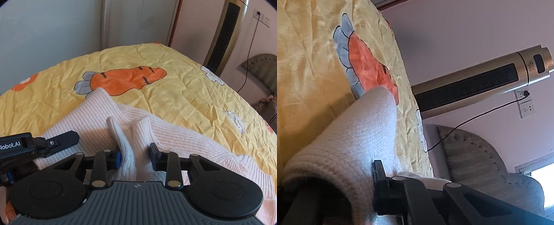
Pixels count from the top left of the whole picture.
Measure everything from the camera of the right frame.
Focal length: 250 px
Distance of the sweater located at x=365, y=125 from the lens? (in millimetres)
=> 144 millimetres
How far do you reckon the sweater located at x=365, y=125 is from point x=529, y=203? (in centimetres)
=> 153.8 centimetres
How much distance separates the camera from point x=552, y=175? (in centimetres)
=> 142.8 centimetres
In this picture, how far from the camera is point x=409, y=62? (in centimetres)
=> 136.1 centimetres
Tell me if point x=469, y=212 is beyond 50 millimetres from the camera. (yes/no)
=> yes
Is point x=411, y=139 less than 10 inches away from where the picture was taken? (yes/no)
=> no
